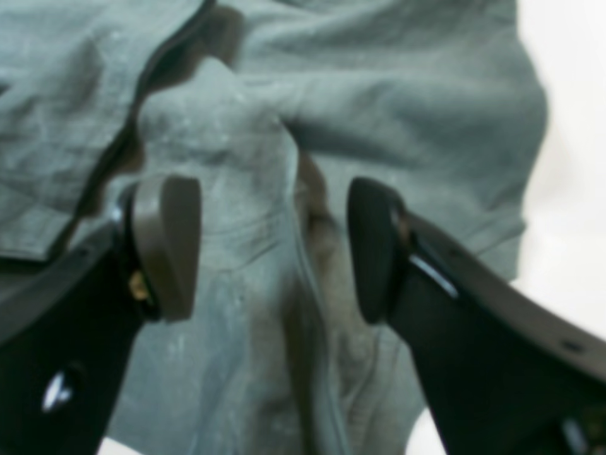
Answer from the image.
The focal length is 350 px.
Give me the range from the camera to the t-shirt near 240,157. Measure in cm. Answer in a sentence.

The distance between the camera and the t-shirt near 240,157 comes out to 15.2 centimeters.

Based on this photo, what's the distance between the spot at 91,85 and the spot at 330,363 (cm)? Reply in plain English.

Straight-line distance, the spot at 91,85 to the spot at 330,363: 17.4 centimeters.

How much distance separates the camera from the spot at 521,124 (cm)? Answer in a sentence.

In this image, the depth of the spot at 521,124 is roughly 15.1 centimeters.

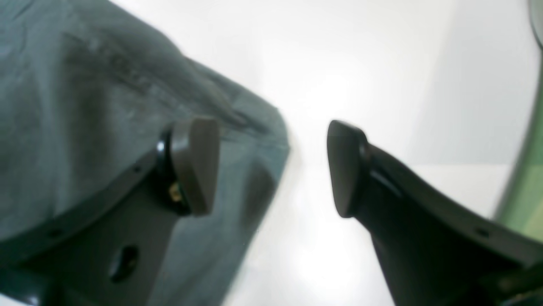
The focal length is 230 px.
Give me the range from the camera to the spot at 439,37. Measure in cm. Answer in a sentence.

The distance between the camera and the spot at 439,37 comes out to 19.5 centimeters.

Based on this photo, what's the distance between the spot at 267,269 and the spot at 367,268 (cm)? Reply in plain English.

Straight-line distance, the spot at 267,269 to the spot at 367,268: 8.3 centimeters.

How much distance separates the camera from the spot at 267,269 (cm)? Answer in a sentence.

In this image, the depth of the spot at 267,269 is roughly 17.5 centimeters.

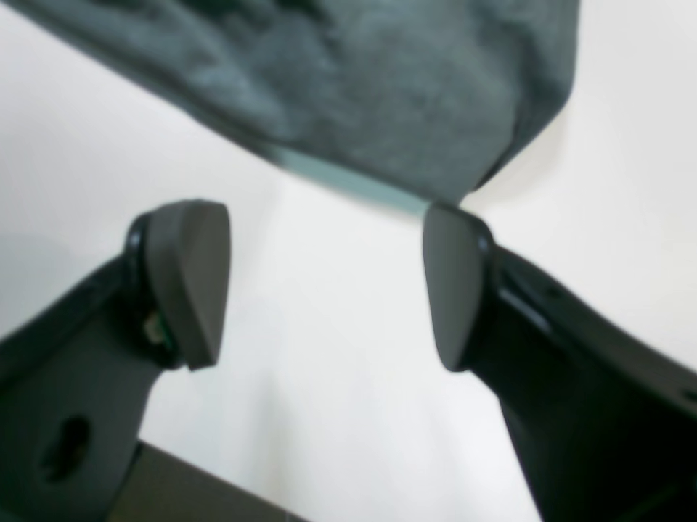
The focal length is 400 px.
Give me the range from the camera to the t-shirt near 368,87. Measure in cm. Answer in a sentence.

The distance between the camera and the t-shirt near 368,87 comes out to 14.8 centimeters.

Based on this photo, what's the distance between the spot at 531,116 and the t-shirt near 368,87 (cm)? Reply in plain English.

Straight-line distance, the spot at 531,116 to the t-shirt near 368,87: 7.7 centimeters.

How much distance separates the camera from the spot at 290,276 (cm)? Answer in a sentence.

In this image, the depth of the spot at 290,276 is roughly 16.5 centimeters.

